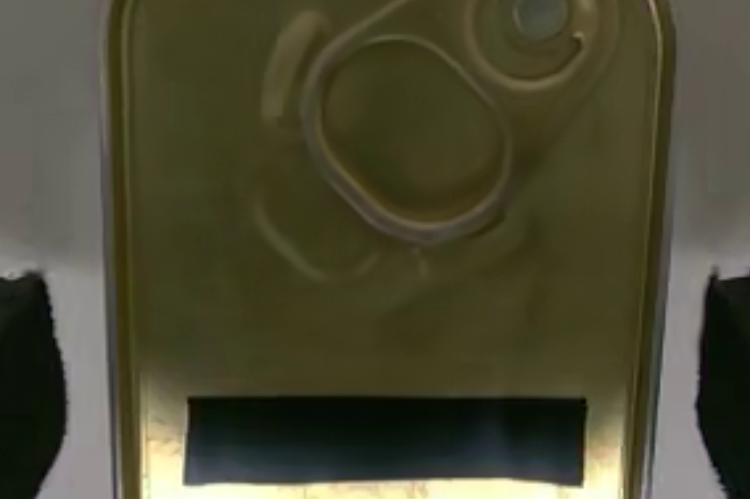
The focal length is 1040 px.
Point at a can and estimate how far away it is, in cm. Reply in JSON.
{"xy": [392, 69], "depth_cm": 10.4}
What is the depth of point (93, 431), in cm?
15.9
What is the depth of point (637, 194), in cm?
10.8
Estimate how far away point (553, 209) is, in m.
0.108
